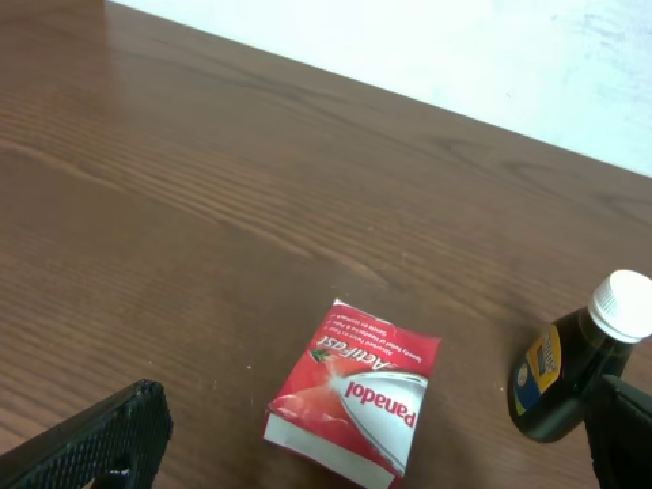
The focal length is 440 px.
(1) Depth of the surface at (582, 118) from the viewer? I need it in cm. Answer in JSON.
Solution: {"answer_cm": 52.9}
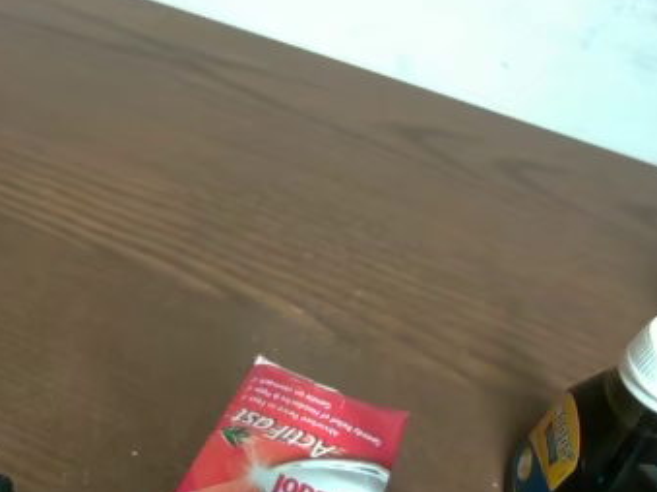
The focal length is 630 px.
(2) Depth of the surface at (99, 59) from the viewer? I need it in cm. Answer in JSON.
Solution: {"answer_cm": 50.5}
